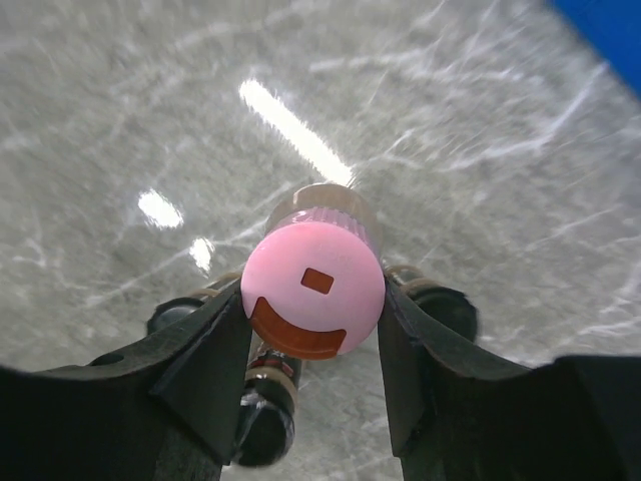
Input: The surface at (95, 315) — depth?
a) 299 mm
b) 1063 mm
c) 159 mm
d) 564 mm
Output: a)
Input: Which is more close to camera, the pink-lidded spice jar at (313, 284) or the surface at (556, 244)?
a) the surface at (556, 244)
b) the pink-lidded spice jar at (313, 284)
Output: b)
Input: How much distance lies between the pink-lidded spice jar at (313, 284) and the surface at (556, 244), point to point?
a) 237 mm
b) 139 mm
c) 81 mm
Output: a)
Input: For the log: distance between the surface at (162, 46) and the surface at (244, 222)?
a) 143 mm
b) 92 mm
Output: a)
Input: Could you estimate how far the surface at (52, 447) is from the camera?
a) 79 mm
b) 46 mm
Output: b)
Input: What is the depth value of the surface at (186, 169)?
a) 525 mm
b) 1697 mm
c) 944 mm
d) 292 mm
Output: d)
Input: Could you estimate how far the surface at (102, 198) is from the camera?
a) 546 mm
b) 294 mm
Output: b)
